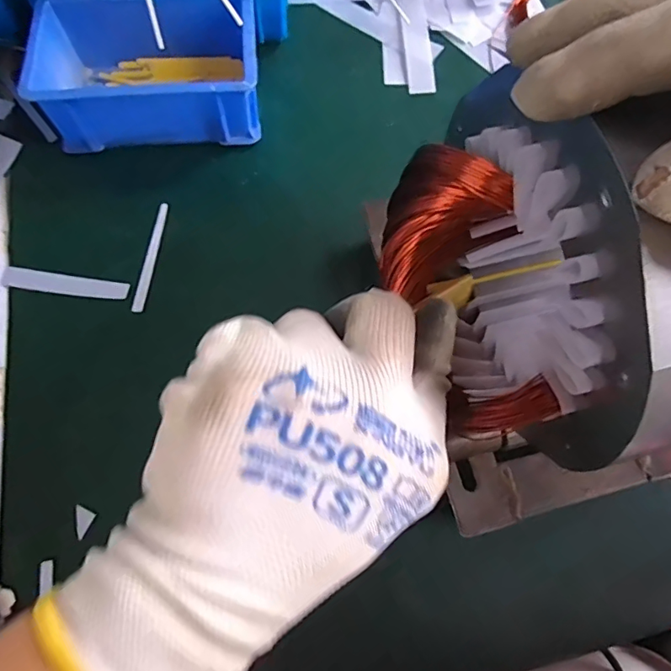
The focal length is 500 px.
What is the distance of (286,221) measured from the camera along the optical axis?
336 millimetres

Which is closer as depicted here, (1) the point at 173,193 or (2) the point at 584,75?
(2) the point at 584,75

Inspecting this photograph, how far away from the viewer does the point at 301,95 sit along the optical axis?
382mm

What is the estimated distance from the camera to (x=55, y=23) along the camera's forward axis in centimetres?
34.3

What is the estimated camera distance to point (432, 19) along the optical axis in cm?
40.0

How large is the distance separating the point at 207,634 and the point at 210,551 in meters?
0.021

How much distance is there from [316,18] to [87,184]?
23.4 cm

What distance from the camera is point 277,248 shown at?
33.0 cm

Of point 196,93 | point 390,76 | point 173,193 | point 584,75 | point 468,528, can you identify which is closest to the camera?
point 584,75

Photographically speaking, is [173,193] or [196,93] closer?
[196,93]

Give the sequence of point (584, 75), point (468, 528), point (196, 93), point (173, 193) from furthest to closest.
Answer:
point (173, 193)
point (196, 93)
point (468, 528)
point (584, 75)

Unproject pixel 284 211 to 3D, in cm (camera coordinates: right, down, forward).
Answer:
(-3.5, -8.5, 33.9)

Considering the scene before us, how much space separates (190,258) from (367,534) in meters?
0.236

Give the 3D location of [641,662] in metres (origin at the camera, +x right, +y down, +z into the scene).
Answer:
(0.196, 0.209, 0.323)

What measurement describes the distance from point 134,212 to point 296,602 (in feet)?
0.918

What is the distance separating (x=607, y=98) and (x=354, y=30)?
0.349 m

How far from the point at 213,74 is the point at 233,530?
0.348 metres

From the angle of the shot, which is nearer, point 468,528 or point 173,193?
point 468,528

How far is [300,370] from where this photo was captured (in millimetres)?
141

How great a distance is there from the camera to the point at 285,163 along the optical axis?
353 mm

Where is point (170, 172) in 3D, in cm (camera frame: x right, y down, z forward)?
(-11.6, -11.5, 34.6)

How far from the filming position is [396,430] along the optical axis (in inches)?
5.65

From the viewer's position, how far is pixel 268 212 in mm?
339
